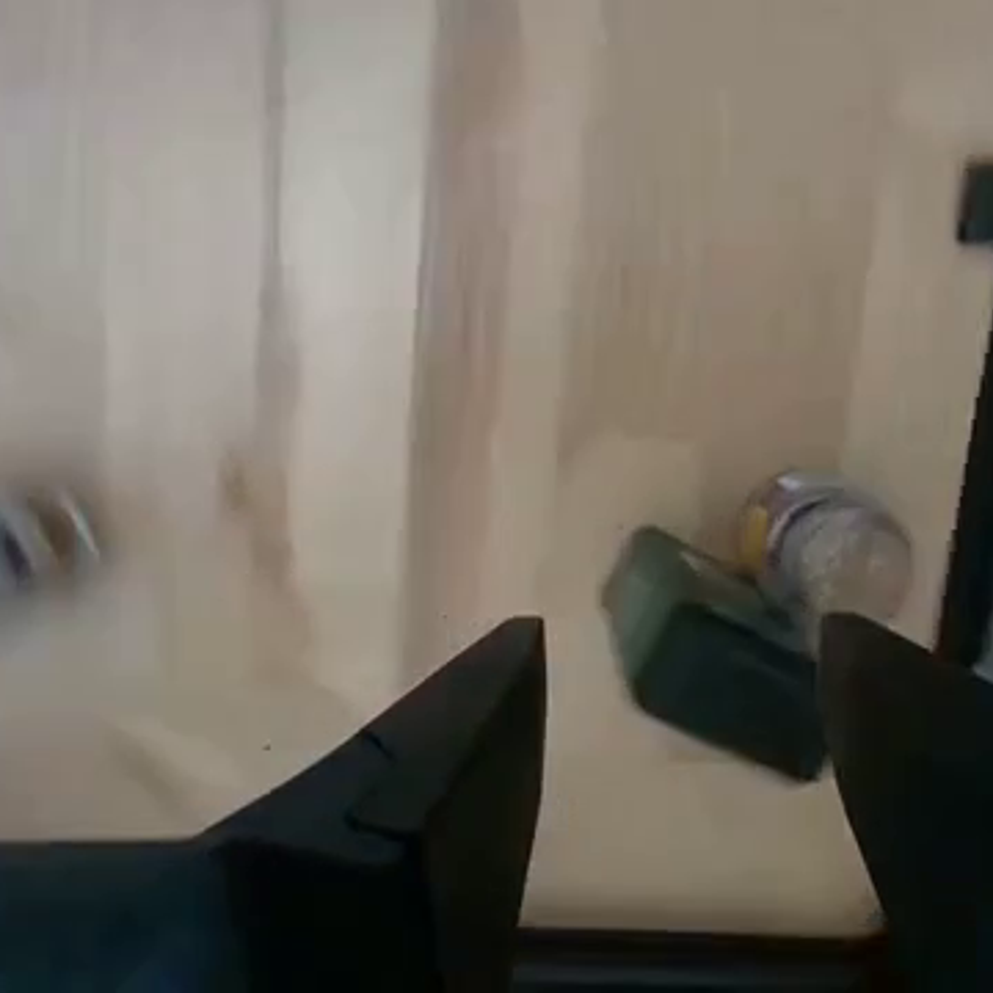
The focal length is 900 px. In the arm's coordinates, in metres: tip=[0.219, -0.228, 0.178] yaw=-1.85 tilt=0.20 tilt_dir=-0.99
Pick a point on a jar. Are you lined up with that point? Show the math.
Jar: pixel (826, 539)
Where the gripper would land: (545, 455)
Error right in the picture ≈ 0.072 m
Error up in the picture ≈ -0.017 m
Picture right, in the arm's axes = (cos(yaw), sin(yaw)) = (cos(-1.85), sin(-1.85)) = (-0.276, -0.961)
Picture up, in the arm's axes = (-sin(yaw), cos(yaw)) = (0.961, -0.276)
Move = error right × picture right + error up × picture up = 0.072 × (-0.276, -0.961) + (-0.017) × (0.961, -0.276) = (-0.036, -0.064) m
Target = tip + move = (0.219, -0.228) + (-0.036, -0.064) = (0.183, -0.292) m
Length of the move = √((-0.036)² + (-0.064)²) = 0.073 m
Lined up (within 0.02 m)? 0.073 ≥ 0.02, so no
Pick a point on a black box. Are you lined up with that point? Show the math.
Black box: pixel (718, 649)
Where the gripper would land: (545, 455)
Error right in the picture ≈ 0.035 m
Error up in the picture ≈ -0.037 m
Picture right, in the arm's axes = (cos(yaw), sin(yaw)) = (cos(-1.85), sin(-1.85)) = (-0.276, -0.961)
Picture up, in the arm's axes = (-sin(yaw), cos(yaw)) = (0.961, -0.276)
Move = error right × picture right + error up × picture up = 0.035 × (-0.276, -0.961) + (-0.037) × (0.961, -0.276) = (-0.045, -0.023) m
Target = tip + move = (0.219, -0.228) + (-0.045, -0.023) = (0.174, -0.251) m
Length of the move = √((-0.045)² + (-0.023)²) = 0.051 m
Lined up (within 0.02 m)? 0.051 ≥ 0.02, so no
